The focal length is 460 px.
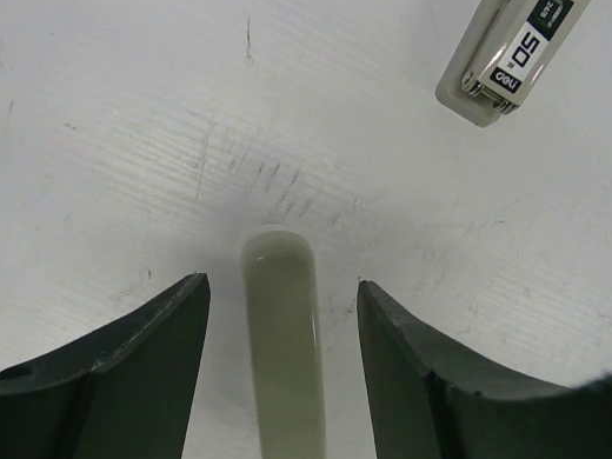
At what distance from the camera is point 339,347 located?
0.742 ft

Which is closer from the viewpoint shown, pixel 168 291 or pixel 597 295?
pixel 168 291

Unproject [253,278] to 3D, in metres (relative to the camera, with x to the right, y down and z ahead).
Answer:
(-0.023, 0.022, 0.204)

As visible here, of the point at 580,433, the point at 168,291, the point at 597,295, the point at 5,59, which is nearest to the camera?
the point at 580,433

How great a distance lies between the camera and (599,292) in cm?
24.2

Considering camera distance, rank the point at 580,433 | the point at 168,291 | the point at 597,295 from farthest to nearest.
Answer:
the point at 597,295
the point at 168,291
the point at 580,433

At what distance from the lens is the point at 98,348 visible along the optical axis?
0.280 feet

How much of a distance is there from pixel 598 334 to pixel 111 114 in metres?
0.267

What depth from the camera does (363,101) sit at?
0.719 feet

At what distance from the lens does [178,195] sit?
0.693 feet

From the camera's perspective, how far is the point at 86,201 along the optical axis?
206 millimetres

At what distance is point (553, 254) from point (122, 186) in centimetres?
21.4

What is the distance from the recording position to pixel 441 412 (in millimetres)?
62

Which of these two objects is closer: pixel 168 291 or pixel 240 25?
pixel 168 291

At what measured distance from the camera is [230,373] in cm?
22.0

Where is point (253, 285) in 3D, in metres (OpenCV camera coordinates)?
(-0.023, 0.025, 0.204)

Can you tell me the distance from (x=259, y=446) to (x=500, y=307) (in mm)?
139

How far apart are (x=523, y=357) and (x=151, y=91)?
0.225 metres

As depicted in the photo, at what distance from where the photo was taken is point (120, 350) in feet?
0.281

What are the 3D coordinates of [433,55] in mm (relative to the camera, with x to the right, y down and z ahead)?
(61, -83, 222)

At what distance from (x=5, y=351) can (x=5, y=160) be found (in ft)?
0.284

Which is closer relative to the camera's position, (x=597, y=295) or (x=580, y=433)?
(x=580, y=433)
